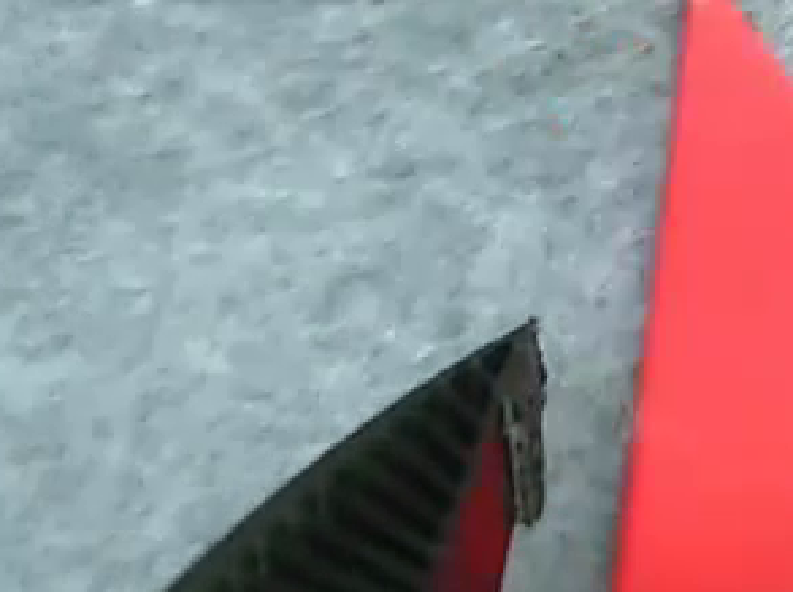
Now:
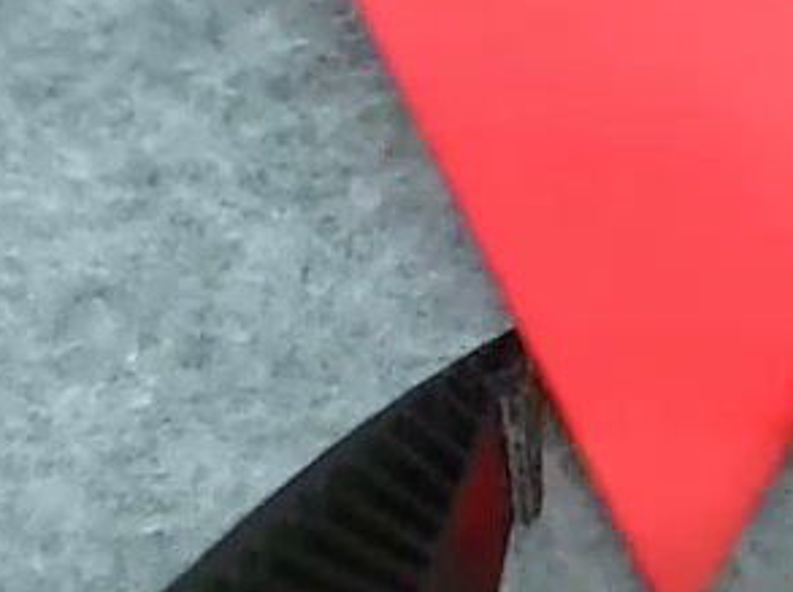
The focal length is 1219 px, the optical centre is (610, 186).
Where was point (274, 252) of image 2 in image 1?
[521, 233]
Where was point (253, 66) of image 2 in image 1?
[496, 65]
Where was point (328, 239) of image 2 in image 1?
[571, 218]
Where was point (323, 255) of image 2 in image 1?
[565, 233]
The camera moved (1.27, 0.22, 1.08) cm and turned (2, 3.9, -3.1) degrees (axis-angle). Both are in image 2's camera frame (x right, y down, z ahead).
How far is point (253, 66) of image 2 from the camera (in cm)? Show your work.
Same point in image 1: (496, 65)
Lens distortion: small
Corrected for the turn = (496, 65) rotated by (-2, -3.9, 3.1) degrees = (418, 99)
Shift in x = 418 - 253 = 165 px
Pixels from centre = 418 - 610 = -192 px
Depth = (focal length · move right - pixels from centre · move ahead) / shift = (1219 · 1.27 - (-192) · 1.08) / 165 = (1548.13 - (-207.36)) / 165 = 1755.49 / 165 = 10.6 cm
